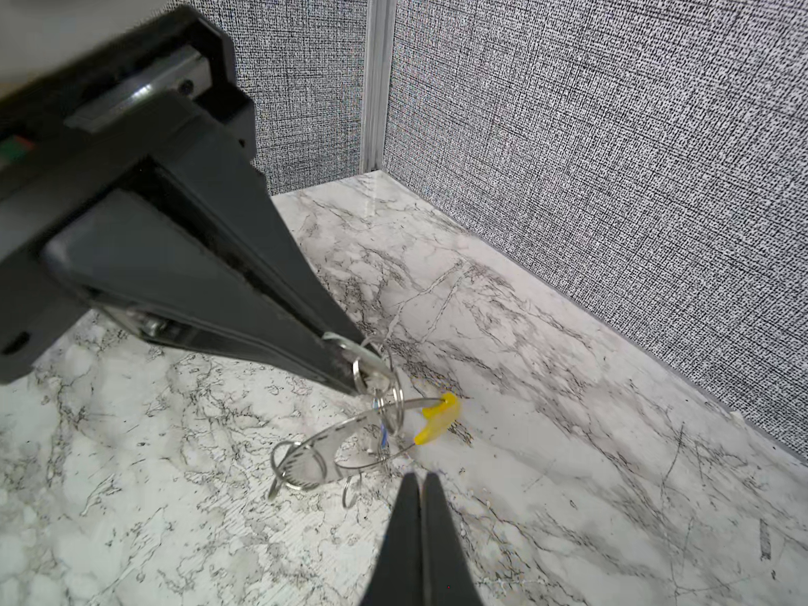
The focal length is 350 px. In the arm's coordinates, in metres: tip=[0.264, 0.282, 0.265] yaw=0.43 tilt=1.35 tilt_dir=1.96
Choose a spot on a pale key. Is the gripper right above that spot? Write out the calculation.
Pale key: pixel (342, 346)
Going straight down, the gripper lands: below the image
Offset right in the image ≈ -0.027 m
Offset up in the image ≈ 0.032 m
Image right, in the arm's axes = (cos(yaw), sin(yaw)) = (cos(0.43), sin(0.43)) = (0.909, 0.417)
Image up, in the arm's axes = (-sin(yaw), cos(yaw)) = (-0.417, 0.909)
Move = offset right × image right + offset up × image up = -0.027 × (0.909, 0.417) + 0.032 × (-0.417, 0.909) = (-0.038, 0.018) m
Goal = tip + move = (0.264, 0.282) + (-0.038, 0.018) = (0.226, 0.300) m
Length of the move = √((-0.038)² + 0.018²) = 0.042 m
Lined up (within 0.02 m)? 0.042 ≥ 0.02, so no
